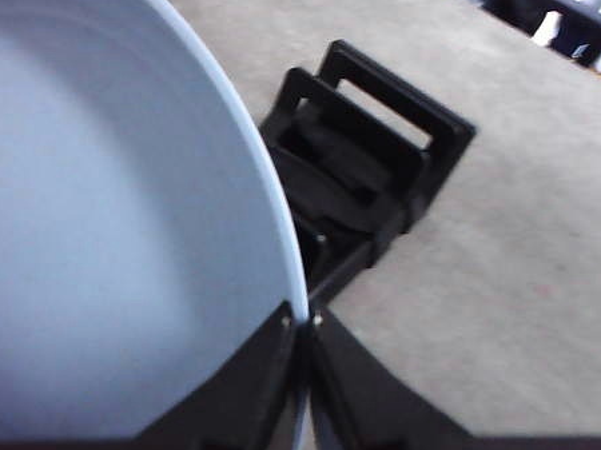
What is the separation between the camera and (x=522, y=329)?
1.273 ft

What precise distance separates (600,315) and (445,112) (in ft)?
0.58

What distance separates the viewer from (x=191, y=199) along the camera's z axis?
153mm

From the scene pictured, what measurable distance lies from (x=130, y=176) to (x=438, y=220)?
12.60 inches

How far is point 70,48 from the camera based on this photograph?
15.1 cm

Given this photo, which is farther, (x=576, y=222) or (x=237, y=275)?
(x=576, y=222)

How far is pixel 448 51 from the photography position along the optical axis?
67.3cm

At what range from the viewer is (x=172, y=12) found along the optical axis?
0.13m

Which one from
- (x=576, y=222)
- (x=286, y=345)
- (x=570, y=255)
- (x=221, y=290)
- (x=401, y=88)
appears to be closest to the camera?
(x=286, y=345)

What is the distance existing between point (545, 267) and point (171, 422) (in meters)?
0.41

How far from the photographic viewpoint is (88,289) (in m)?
0.17

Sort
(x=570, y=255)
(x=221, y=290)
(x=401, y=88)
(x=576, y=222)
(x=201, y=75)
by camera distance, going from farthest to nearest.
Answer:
(x=576, y=222) > (x=570, y=255) > (x=401, y=88) > (x=221, y=290) > (x=201, y=75)

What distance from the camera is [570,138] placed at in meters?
0.61

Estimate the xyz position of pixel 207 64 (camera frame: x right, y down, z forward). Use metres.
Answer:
(-0.020, -0.035, 0.131)

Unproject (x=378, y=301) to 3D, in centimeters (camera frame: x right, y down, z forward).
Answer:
(4.7, 4.6, 36.6)

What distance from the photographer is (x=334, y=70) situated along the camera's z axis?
426mm

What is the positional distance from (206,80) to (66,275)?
7.2 cm

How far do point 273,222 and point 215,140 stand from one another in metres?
0.02

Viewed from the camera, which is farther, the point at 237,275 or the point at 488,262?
the point at 488,262

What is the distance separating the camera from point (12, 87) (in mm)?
159

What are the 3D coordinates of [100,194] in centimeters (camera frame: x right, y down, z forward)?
(-5.3, -0.8, 16.2)

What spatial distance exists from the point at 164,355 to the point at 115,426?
2.5 centimetres

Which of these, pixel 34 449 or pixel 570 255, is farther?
pixel 570 255
